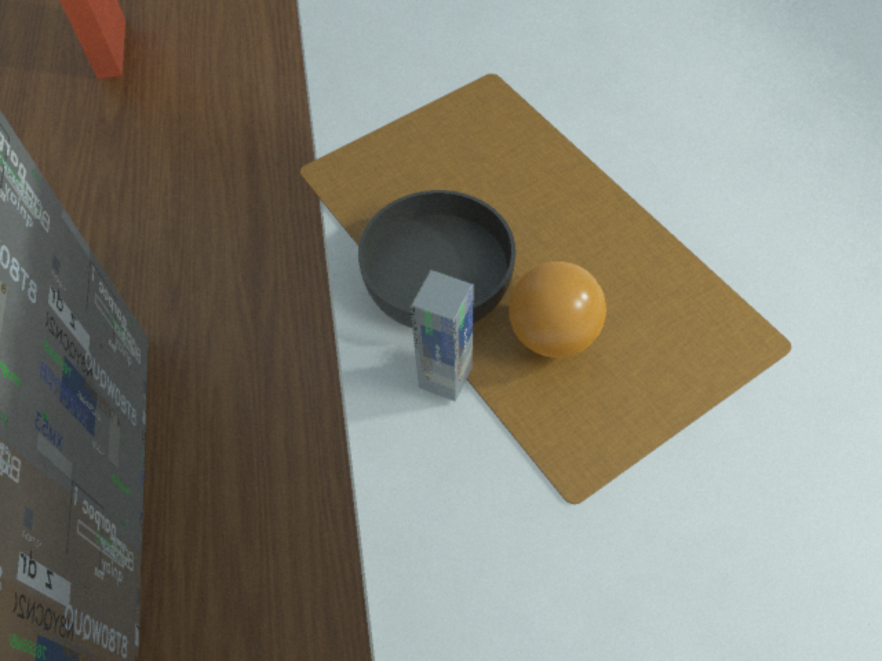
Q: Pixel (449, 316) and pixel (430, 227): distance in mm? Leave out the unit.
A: 182
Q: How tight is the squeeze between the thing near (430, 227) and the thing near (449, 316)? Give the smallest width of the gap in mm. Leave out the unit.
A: 17
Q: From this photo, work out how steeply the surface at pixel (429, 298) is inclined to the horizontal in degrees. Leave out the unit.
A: 0
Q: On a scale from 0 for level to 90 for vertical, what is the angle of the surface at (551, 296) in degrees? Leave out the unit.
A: 22
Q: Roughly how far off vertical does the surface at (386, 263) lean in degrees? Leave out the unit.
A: 90
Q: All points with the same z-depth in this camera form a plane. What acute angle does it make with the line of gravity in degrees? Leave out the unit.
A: 58
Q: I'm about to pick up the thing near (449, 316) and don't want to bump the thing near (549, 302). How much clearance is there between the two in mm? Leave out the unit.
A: 32
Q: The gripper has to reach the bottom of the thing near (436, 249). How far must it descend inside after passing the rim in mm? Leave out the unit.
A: 24
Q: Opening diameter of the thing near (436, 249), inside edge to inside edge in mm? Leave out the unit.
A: 111
